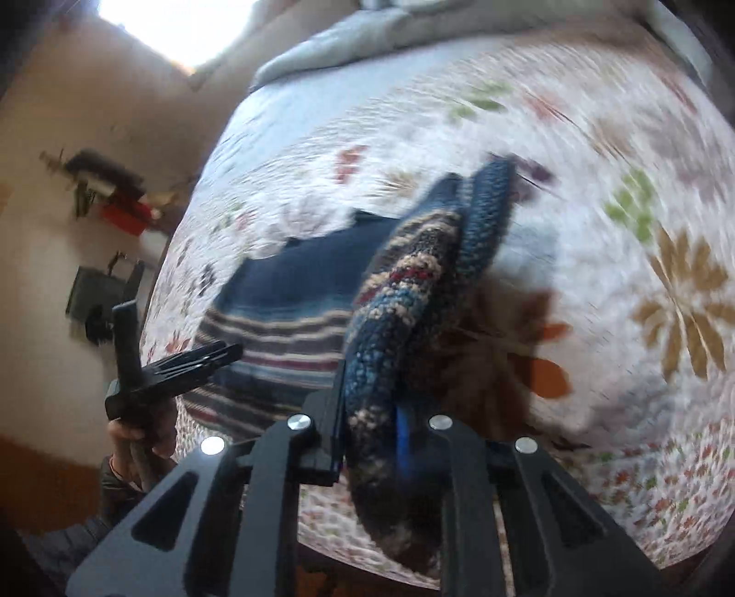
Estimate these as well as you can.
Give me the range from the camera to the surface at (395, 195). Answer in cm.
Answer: It's 33.3 cm away.
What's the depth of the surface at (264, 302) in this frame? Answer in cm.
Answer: 36.0 cm from the camera.
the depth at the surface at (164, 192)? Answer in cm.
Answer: 201.2 cm from the camera.
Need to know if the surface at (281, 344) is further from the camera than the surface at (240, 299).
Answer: No.
